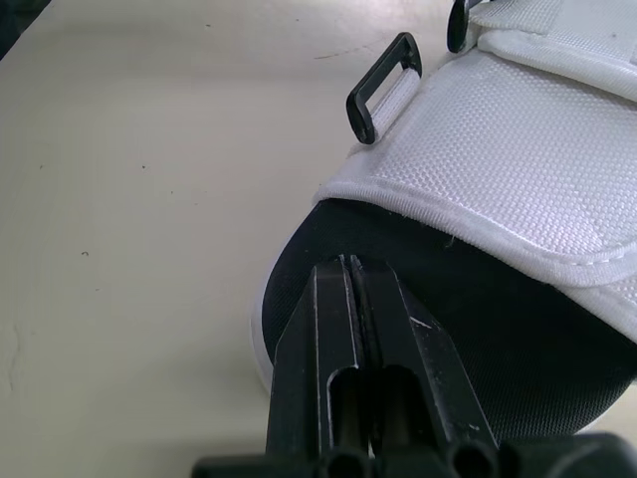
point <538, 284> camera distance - 8.9 centimeters
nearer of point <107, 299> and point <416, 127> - Point <416, 127>
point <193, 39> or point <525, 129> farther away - Point <193, 39>
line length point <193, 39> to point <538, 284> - 22.6 centimeters
